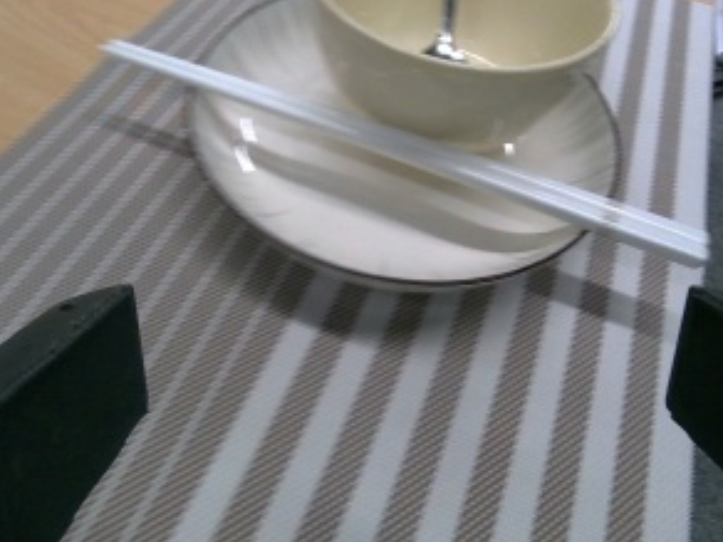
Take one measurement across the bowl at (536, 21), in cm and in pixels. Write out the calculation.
True size ≈ 9.4 cm
Opposite edges: (328, 63), (590, 63)
Size in the image = 590 - 328 = 262 px
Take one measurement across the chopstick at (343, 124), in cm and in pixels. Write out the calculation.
True size ≈ 25.2 cm
Opposite edges: (107, 42), (707, 252)
Size in the image = √((707 - 107)² + (252 - 42)²) = 636 px
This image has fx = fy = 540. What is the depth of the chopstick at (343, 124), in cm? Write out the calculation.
Distance from the camera = focal length · true size / size in the image = 540 · 25.2 / 636 = 21.4 cm
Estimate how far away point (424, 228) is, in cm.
22.3
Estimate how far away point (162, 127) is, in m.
0.25
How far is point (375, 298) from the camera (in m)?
0.21
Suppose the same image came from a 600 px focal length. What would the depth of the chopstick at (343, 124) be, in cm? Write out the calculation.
Distance from the camera = focal length · true size / size in the image = 600 · 25.2 / 636 = 23.8 cm
